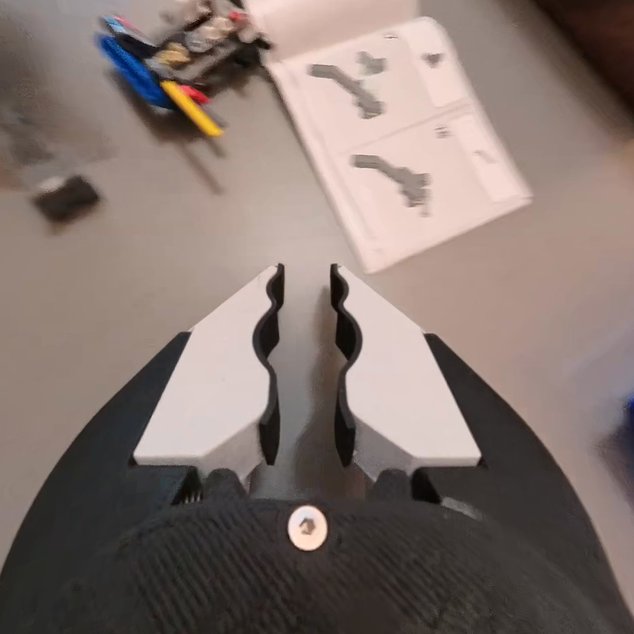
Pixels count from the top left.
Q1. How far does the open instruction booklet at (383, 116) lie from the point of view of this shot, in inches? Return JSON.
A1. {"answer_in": 7.2}

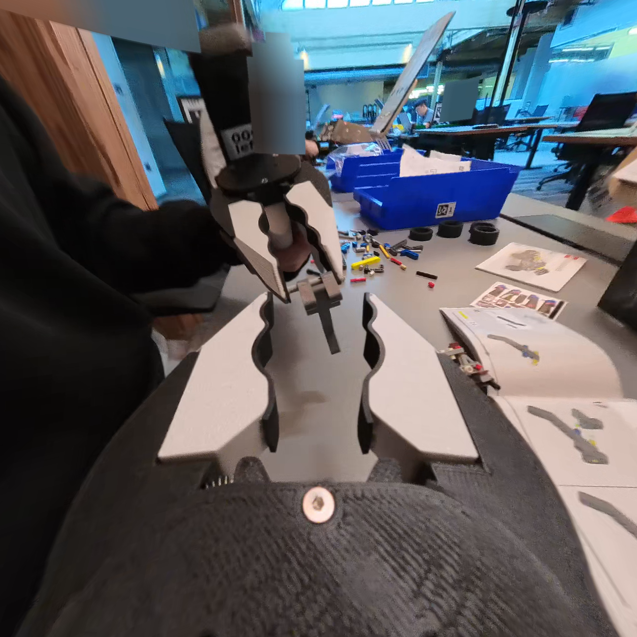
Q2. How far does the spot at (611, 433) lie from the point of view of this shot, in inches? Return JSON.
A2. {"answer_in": 7.3}

